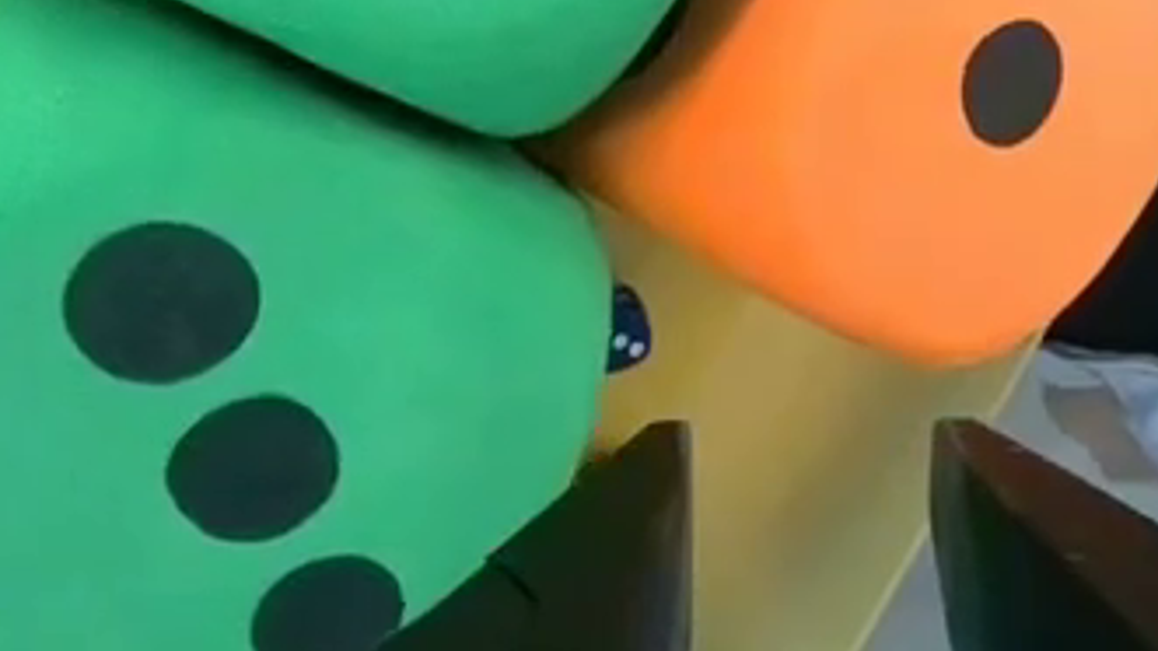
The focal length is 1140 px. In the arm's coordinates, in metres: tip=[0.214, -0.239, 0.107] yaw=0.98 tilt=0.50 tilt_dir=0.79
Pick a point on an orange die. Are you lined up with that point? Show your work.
Orange die: pixel (935, 40)
Going straight down, the gripper lands at: (637, 286)
Offset right in the picture: about 0.039 m
Offset up in the picture: about 0.028 m
Picture right, in the arm's axes = (cos(yaw), sin(yaw)) = (cos(0.98), sin(0.98)) = (0.557, 0.830)
Picture up, in the arm's axes = (-sin(yaw), cos(yaw)) = (-0.830, 0.557)
Move = offset right * picture right + offset up * picture up = 0.039 * (0.557, 0.830) + 0.028 * (-0.830, 0.557) = (-0.002, 0.048) m
Target = tip + move = (0.214, -0.239) + (-0.002, 0.048) = (0.212, -0.191) m
Length of the move = sqrt((-0.002)^2 + 0.048^2) = 0.048 m
Lined up (within 0.02 m)? 0.048 >= 0.02, so no
